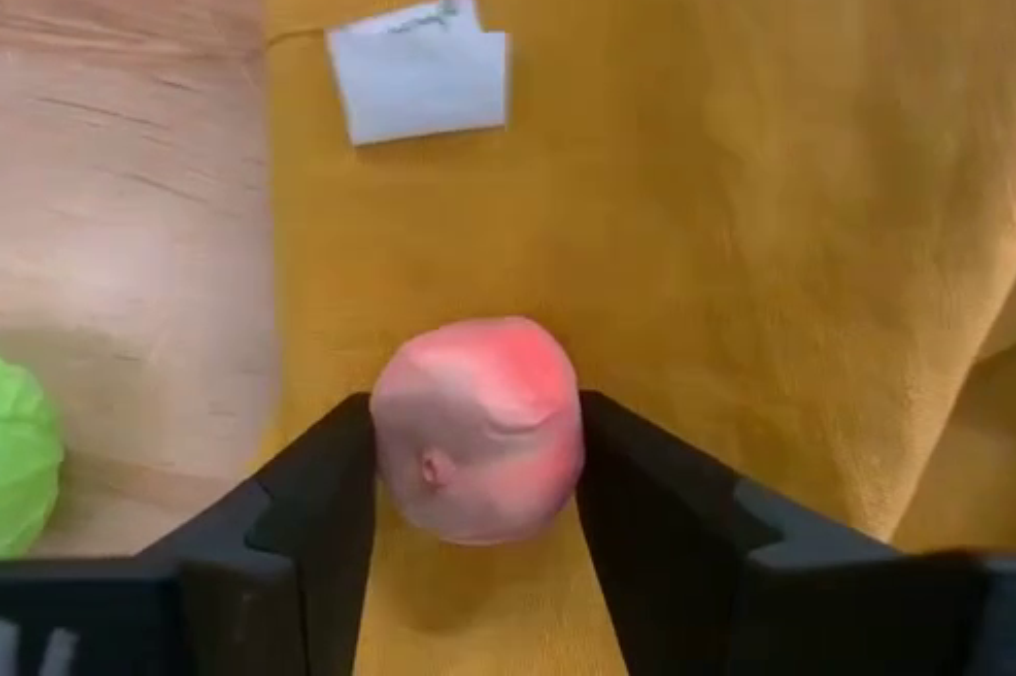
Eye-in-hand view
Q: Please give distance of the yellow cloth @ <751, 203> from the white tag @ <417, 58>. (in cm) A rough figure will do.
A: Approximately 5 cm.
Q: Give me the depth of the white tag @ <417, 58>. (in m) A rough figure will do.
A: Roughly 0.11 m.
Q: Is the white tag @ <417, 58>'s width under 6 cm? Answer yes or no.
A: Yes
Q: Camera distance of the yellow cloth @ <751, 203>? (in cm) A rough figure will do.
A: Maybe 9 cm.
